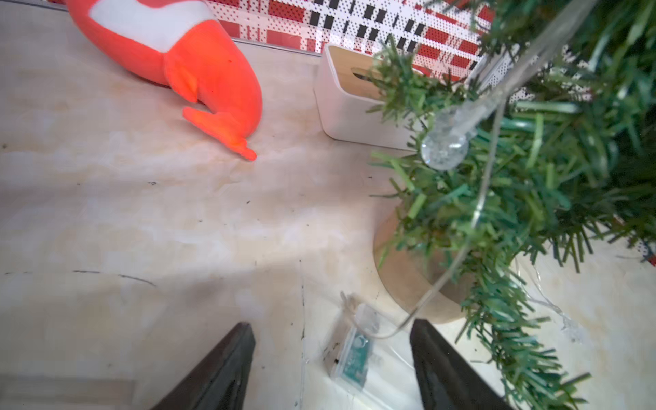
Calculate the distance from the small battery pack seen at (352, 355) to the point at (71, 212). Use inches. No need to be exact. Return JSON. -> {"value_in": 9}
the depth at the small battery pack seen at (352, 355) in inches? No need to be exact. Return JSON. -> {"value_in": 6}
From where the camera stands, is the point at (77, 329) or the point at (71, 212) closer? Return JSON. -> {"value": "point at (77, 329)"}
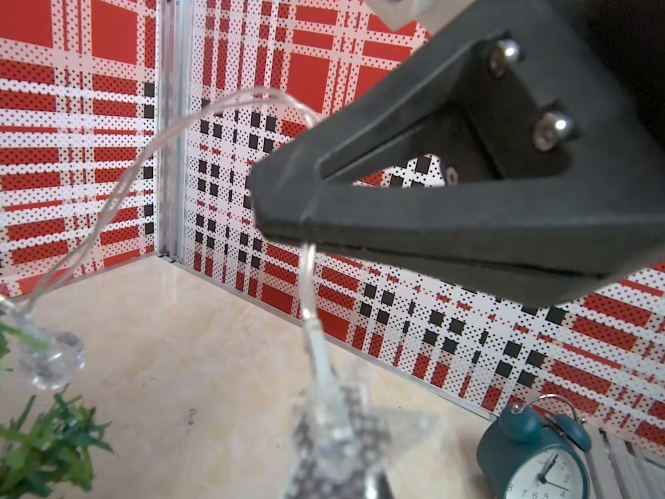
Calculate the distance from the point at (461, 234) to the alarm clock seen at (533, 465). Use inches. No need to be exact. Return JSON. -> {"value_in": 14}
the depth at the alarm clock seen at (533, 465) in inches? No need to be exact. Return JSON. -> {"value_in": 12}
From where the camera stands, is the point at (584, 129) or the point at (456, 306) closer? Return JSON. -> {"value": "point at (584, 129)"}
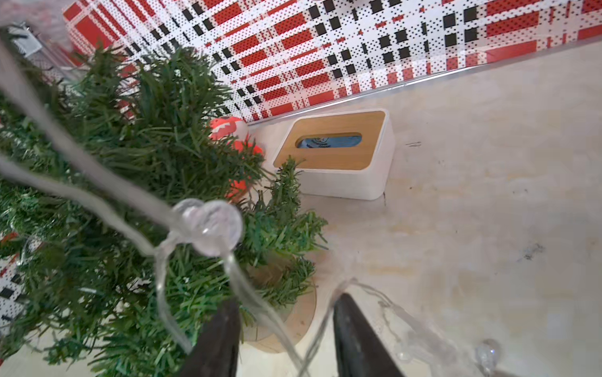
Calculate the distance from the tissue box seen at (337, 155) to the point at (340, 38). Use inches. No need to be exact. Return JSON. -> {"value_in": 11}
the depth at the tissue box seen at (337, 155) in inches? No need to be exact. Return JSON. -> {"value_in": 16}
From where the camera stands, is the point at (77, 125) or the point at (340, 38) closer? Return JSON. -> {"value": "point at (77, 125)"}
